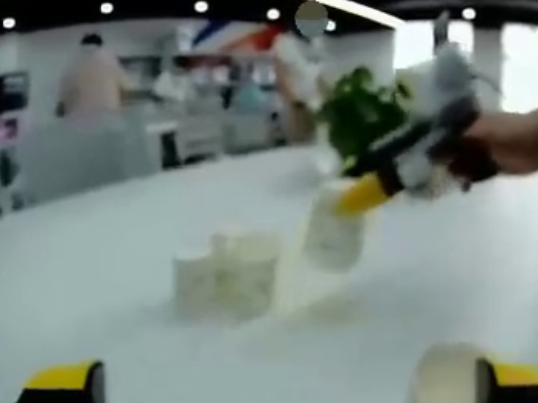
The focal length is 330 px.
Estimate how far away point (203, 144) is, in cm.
286.1
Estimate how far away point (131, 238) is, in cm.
60.7
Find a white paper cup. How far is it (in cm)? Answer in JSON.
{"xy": [195, 291], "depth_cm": 37.0}
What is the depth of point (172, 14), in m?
4.289
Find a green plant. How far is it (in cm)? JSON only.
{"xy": [362, 109], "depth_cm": 74.1}
